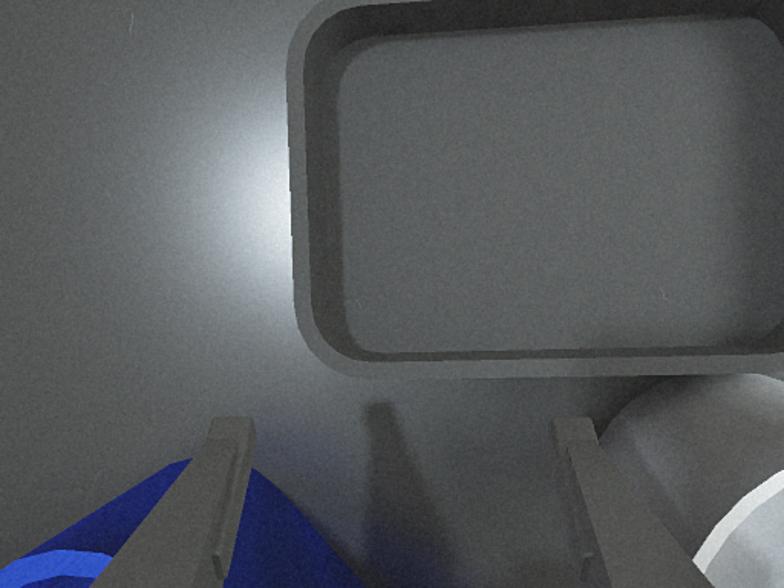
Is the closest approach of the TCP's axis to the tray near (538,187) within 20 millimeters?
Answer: No
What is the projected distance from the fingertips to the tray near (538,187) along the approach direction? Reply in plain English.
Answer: Close to 104 millimeters.
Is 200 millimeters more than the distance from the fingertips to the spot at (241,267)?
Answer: Yes
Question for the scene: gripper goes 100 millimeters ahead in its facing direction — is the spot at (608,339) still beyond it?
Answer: No
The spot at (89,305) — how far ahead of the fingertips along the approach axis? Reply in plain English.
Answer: It's 96 millimeters.
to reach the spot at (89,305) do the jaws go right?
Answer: No
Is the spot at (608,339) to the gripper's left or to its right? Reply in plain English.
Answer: Right, as far as I can tell.
